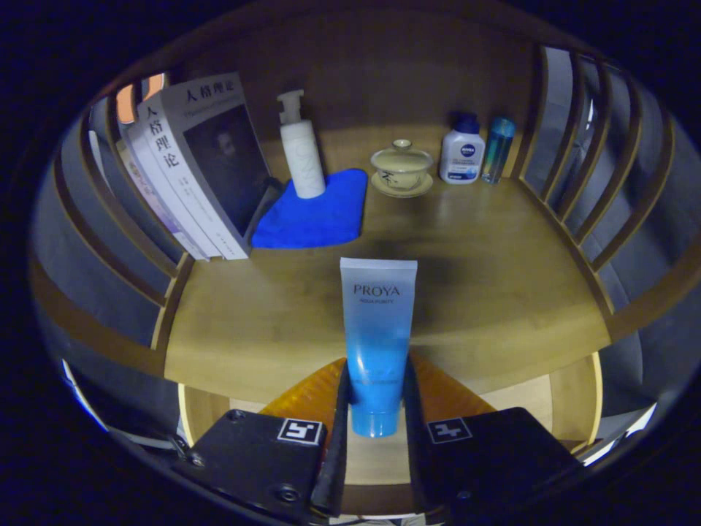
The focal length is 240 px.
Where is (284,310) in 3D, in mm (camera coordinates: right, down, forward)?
(-67, 54, 224)

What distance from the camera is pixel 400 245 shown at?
0.851 feet

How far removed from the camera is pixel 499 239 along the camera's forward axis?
24.6 cm

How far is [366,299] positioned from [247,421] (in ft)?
0.269

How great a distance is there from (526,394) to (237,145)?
530 millimetres

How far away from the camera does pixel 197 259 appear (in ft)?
0.944

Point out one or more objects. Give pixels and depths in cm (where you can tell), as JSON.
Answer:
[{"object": "blue tube", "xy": [377, 343], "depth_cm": 11.1}, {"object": "bench", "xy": [491, 292], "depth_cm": 20.5}, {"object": "blue cloth", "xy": [312, 215], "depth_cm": 28.7}, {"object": "slatted side rail", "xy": [128, 226]}]

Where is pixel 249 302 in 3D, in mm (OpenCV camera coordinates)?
(-111, 47, 235)

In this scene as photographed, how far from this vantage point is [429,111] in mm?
249

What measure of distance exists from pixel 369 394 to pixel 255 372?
0.427 feet

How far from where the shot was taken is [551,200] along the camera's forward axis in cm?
24.0

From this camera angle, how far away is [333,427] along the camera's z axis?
2.56 inches

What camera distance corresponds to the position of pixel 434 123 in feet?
0.872

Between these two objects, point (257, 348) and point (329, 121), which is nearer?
point (257, 348)

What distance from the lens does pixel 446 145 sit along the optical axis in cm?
27.4

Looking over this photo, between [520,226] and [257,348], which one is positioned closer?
[257,348]

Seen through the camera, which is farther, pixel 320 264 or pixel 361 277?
pixel 320 264

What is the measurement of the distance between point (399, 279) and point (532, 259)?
22.5cm
